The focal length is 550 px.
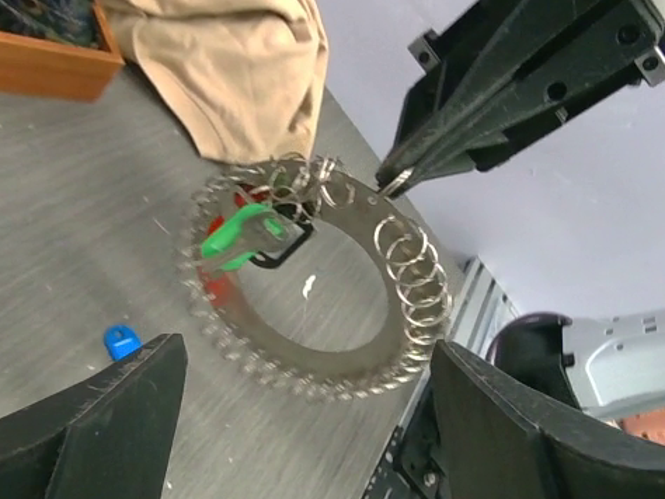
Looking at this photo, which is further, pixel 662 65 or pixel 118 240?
pixel 118 240

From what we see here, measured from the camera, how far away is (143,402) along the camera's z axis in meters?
0.107

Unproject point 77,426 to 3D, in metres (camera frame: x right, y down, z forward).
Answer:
(-0.039, 0.027, 0.081)

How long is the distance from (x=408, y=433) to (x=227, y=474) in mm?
202

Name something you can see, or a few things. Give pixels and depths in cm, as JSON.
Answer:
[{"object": "green key cap", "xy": [233, 236], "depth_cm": 24.2}]

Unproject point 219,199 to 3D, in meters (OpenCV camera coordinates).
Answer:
(-0.048, -0.021, 0.236)

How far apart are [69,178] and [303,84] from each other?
25.2 centimetres

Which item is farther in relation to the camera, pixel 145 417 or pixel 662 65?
pixel 662 65

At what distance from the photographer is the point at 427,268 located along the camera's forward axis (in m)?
0.249

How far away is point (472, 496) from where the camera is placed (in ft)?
0.348

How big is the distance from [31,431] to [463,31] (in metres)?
0.267

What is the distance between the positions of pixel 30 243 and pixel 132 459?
287 millimetres

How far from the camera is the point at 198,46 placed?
0.491 metres

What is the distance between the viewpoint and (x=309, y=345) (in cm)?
47.4

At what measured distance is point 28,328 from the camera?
312 millimetres

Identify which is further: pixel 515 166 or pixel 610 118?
pixel 515 166

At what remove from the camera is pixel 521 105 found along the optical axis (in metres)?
0.239

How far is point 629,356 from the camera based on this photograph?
0.427m
